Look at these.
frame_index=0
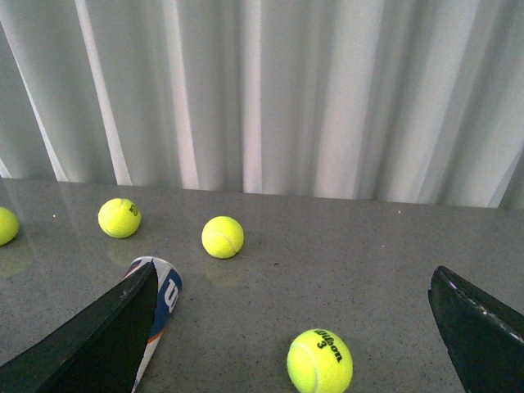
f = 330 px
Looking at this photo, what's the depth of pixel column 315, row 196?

About 74.3 cm.

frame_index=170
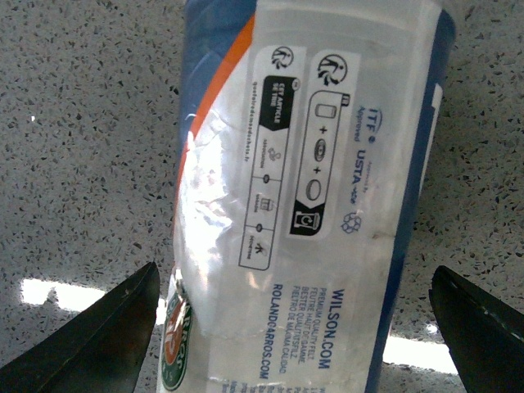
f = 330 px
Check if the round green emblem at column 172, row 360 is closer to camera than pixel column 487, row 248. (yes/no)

Yes.

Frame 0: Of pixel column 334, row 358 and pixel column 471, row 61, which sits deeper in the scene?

Pixel column 471, row 61.

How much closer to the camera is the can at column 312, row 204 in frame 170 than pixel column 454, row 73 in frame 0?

50.5 cm.

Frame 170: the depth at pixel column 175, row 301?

About 8.6 cm.

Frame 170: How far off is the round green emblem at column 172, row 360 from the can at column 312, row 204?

About 5.6 cm.

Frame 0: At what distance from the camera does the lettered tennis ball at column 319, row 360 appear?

About 30.9 cm.

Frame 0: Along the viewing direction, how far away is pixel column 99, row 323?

About 7.2 cm.

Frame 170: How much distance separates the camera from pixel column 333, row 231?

About 7.1 cm.

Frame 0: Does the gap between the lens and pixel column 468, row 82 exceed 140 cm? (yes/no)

No.

